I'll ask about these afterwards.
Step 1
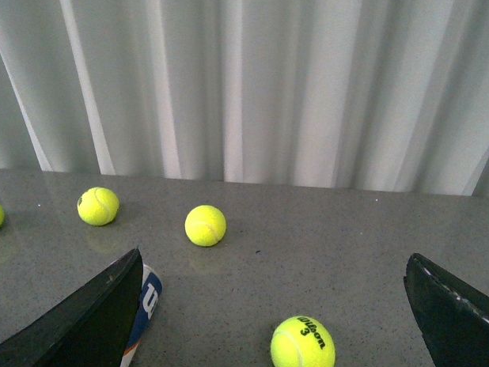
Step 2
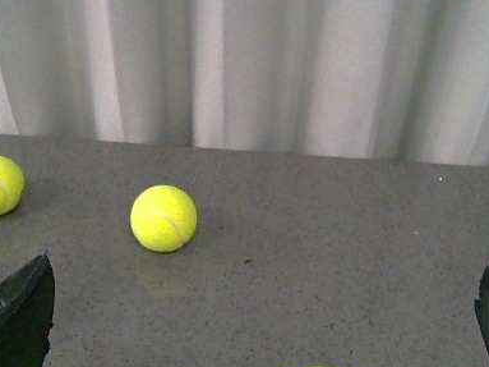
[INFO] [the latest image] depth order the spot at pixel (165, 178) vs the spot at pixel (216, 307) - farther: spot at pixel (165, 178)
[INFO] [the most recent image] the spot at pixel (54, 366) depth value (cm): 41
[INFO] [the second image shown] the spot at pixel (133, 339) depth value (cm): 43
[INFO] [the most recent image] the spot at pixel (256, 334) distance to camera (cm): 45
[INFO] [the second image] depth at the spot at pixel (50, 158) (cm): 68
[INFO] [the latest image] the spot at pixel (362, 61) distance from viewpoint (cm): 64
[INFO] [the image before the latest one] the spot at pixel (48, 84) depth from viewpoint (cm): 65
